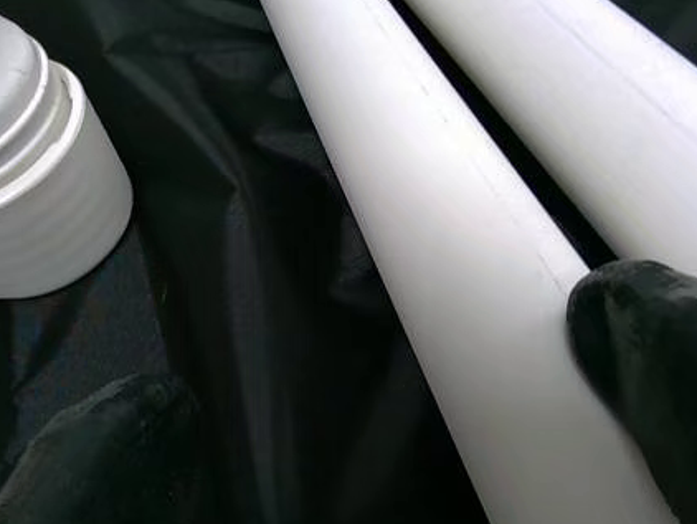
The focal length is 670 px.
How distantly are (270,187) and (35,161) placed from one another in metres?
0.062

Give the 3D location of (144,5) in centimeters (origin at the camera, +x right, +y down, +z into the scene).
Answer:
(-7.7, -9.7, 25.6)

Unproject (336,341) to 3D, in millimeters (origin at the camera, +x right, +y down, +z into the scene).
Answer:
(-3, 19, 159)

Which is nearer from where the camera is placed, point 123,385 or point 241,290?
point 123,385

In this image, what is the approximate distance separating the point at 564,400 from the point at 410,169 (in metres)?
0.057

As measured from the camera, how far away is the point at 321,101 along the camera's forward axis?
0.161 metres

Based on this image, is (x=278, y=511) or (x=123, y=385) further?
(x=278, y=511)

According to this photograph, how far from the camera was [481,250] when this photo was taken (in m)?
0.117

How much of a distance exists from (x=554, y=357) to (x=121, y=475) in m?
0.064

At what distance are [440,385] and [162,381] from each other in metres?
0.046

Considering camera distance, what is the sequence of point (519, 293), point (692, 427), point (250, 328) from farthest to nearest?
point (250, 328), point (519, 293), point (692, 427)

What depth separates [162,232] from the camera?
18.8 cm

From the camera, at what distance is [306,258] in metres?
0.174

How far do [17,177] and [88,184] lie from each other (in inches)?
0.75

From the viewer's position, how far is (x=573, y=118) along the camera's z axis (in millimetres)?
141

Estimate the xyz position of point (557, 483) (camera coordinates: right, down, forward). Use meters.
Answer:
(0.029, 0.031, 0.092)

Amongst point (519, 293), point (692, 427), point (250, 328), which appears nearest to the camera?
point (692, 427)

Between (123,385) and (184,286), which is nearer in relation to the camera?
(123,385)

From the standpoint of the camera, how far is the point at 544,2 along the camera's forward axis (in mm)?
170

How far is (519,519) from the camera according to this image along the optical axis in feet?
0.309

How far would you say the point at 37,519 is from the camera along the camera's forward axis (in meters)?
0.059

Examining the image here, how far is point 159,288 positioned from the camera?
17.7 cm

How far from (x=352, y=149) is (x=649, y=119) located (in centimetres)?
5.9
